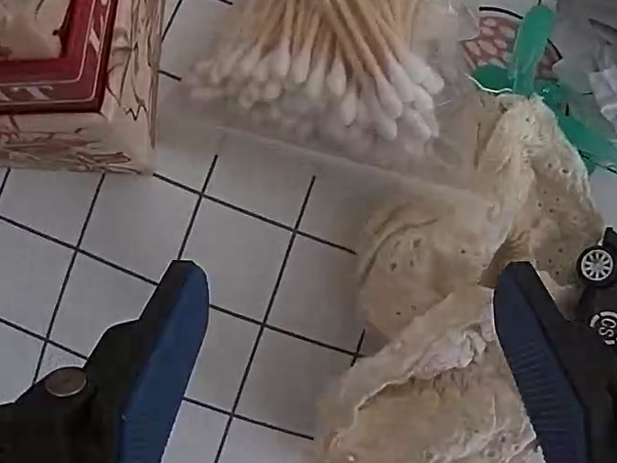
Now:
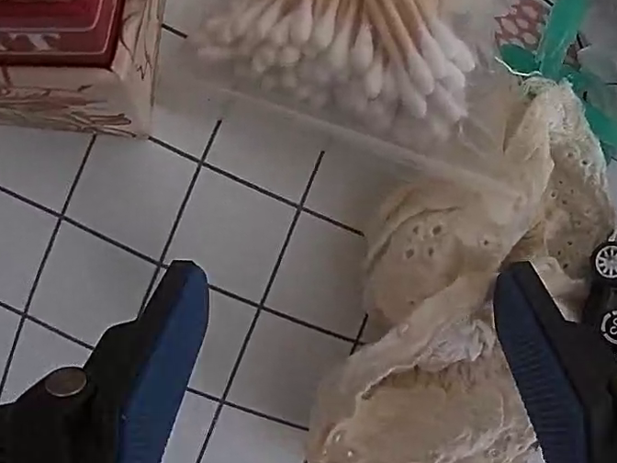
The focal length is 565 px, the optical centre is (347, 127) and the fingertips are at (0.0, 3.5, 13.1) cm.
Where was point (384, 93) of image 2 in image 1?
[358, 119]
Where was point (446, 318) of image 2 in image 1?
[437, 332]
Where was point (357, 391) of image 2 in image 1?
[356, 401]
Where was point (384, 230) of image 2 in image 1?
[370, 246]
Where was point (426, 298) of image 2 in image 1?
[417, 311]
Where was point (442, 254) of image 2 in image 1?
[422, 265]
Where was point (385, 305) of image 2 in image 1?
[375, 317]
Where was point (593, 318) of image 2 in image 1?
[585, 320]
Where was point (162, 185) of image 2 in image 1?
[167, 216]
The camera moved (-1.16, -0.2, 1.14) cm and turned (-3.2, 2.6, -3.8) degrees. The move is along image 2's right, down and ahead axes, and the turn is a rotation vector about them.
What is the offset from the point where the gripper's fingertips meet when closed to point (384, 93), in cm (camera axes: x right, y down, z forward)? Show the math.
Same point in image 1: (358, 119)
Lens distortion: small
Without the rotation = (358, 119) rotated by (3.2, -2.6, 3.8) degrees = (334, 87)
Shift in x = 334 - 384 = -50 px
Pixels from centre = 334 - 347 = -13 px
Depth = (focal length * move right - pixels from centre * move ahead) / shift = (565 * (-1.16) - (-13) * 1.14) / (-50) = (-655.4 - (-14.82)) / (-50) = -640.58 / (-50) = 12.8 cm
Right of the camera = (x - centre x) * depth / focal length = (384 - 347) * 12.8 / 565 = 0.8 cm
Down from the camera = (y - centre y) * depth / focal length = (93 - 127) * 12.8 / 565 = -0.8 cm
From the fingertips = (right, down, depth) - fingertips = (0.8, -0.8, 12.8) - (0.0, 3.5, 13.1) = (0.8, -4.3, -0.3) cm
Would the fingertips close on that exact spot? no
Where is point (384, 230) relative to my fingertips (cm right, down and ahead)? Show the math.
Same point in image 1: (370, 246)
Lens distortion: small
Without the rotation = (370, 246) rotated by (3.2, -2.6, 3.8) degrees = (337, 214)
Shift in x = 337 - 384 = -47 px
Pixels from centre = 337 - 347 = -10 px
Depth = (focal length * move right - pixels from centre * move ahead) / shift = (565 * (-1.16) - (-10) * 1.14) / (-47) = (-655.4 - (-11.4)) / (-47) = -644 / (-47) = 13.7 cm
Right of the camera = (x - centre x) * depth / focal length = (384 - 347) * 13.7 / 565 = 0.9 cm
Down from the camera = (y - centre y) * depth / focal length = (230 - 127) * 13.7 / 565 = 2.5 cm
From the fingertips = (right, down, depth) - fingertips = (0.9, 2.5, 13.7) - (0.0, 3.5, 13.1) = (0.9, -1.0, 0.6) cm
Would the fingertips close on that exact spot? maybe
